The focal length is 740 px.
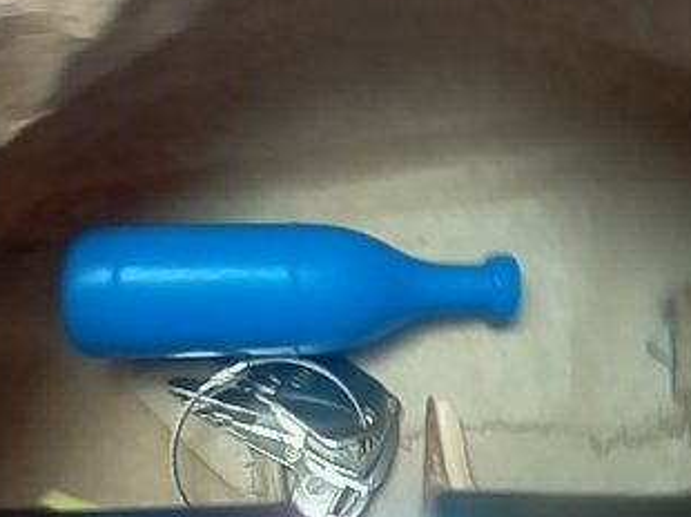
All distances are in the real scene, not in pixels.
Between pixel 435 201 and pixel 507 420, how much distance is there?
0.202ft

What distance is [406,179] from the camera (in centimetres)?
20.6

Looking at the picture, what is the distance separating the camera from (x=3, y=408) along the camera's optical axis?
20.2 centimetres

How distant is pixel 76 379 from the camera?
0.20m

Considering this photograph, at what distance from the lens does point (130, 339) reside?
0.17 metres

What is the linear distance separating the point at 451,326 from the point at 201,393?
0.07 meters

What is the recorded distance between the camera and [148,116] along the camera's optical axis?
0.636ft

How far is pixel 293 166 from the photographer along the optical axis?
0.21 meters

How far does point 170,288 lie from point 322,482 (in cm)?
6.2

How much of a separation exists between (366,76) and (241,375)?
0.279 ft

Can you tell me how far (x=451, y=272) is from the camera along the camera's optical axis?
190 mm

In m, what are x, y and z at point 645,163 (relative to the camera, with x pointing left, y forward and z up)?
(-0.079, 0.196, 0.025)

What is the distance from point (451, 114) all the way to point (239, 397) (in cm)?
9.5

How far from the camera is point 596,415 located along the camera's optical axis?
0.18m

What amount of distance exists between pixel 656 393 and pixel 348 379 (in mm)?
78

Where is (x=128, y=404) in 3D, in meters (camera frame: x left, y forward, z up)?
(0.060, 0.199, -0.040)

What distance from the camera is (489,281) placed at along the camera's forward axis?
7.48 inches

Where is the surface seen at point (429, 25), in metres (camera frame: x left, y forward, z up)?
(-0.021, 0.184, 0.057)
